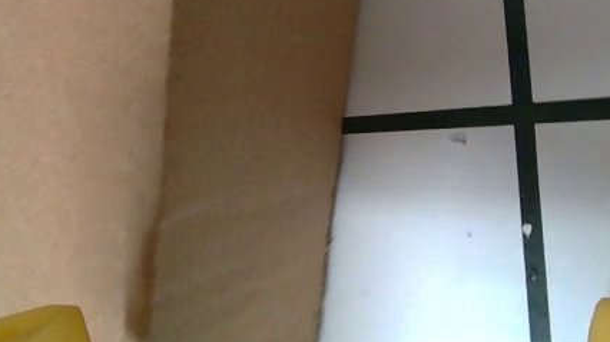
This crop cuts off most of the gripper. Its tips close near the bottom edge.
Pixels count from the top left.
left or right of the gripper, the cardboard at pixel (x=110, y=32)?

left

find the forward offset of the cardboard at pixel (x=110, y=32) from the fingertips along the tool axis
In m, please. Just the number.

0.029

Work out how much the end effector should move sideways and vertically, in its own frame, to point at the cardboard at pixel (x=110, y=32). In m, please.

left: 0.040, up: 0.042

